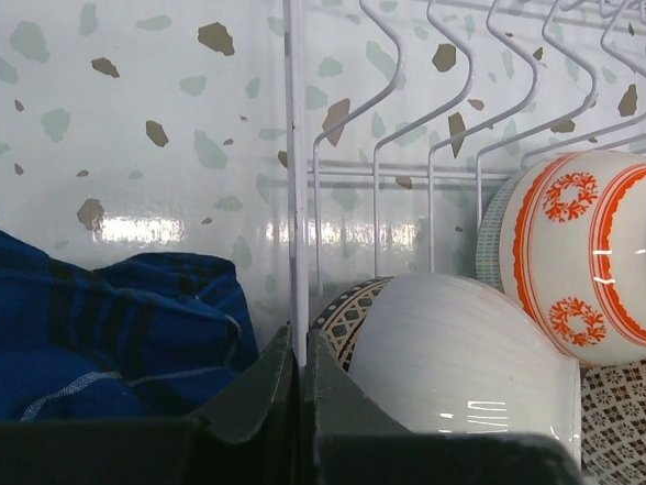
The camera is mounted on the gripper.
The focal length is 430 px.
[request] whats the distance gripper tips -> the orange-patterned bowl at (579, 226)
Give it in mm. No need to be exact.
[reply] 127
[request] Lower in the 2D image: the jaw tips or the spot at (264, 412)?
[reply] the spot at (264, 412)
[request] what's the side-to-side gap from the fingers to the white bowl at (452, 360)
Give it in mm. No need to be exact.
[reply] 48 right
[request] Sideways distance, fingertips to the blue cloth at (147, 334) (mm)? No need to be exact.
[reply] 51 left
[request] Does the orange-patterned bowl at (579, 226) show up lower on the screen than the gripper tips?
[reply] no
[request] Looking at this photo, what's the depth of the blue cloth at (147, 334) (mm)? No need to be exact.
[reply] 140
